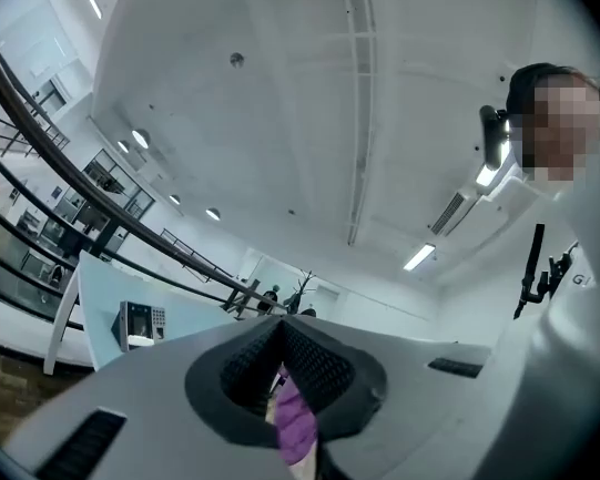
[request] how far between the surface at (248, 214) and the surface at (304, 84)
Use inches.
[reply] As the crow flies, the surface at (248, 214) to the surface at (304, 84) is 160.8 inches.
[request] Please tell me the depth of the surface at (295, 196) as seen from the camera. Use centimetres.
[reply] From the lens, the surface at (295, 196) is about 424.0 centimetres away.
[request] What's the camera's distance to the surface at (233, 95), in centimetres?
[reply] The range from the camera to the surface at (233, 95) is 224.9 centimetres.
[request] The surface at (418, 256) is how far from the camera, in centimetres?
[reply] The camera is separated from the surface at (418, 256) by 293.6 centimetres.
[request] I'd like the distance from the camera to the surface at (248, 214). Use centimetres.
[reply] From where the picture was taken, the surface at (248, 214) is about 525.2 centimetres away.
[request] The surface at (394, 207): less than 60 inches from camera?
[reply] No.
